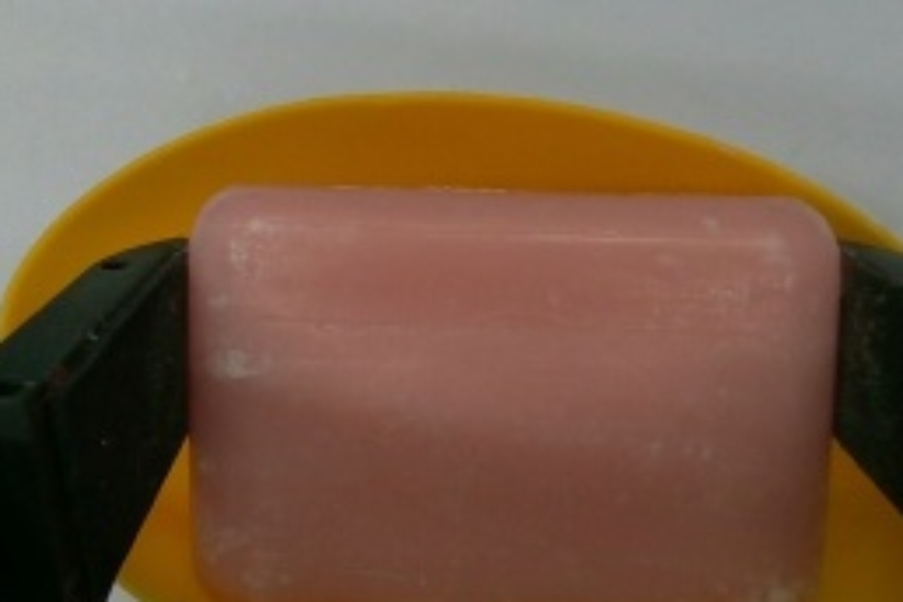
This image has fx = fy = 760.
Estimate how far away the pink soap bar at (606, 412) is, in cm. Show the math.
Physical span ≈ 6.9 cm
Edge pixels: (194, 404), (831, 417)
Span in pixels = sqrt((831 - 194)^2 + (417 - 404)^2) = 637 px
Distance from the camera = focal length * physical span / span in pixels = 760 * 6.9 / 637 = 8.2 cm
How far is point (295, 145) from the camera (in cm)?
11.0
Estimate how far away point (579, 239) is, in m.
0.080
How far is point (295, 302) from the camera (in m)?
0.081
